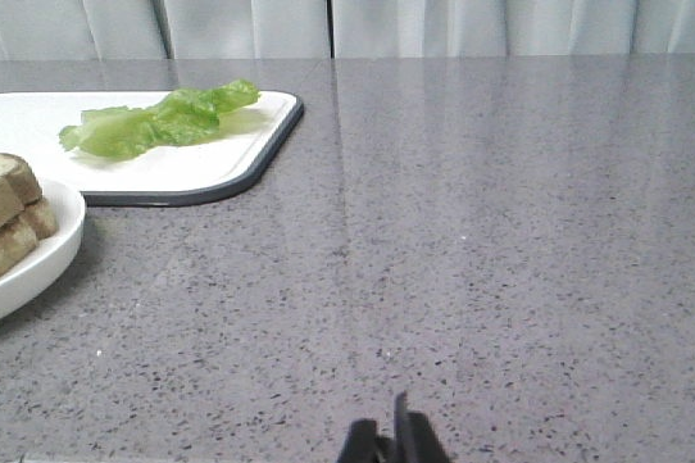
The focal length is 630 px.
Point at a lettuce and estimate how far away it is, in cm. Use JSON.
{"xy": [119, 134], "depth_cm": 42.9}
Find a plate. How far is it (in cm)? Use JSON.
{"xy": [45, 263], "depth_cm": 27.5}
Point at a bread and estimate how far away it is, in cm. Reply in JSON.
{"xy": [14, 217], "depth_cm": 30.5}
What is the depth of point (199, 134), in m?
0.457
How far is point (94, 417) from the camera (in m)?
0.221
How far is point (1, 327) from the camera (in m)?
0.270
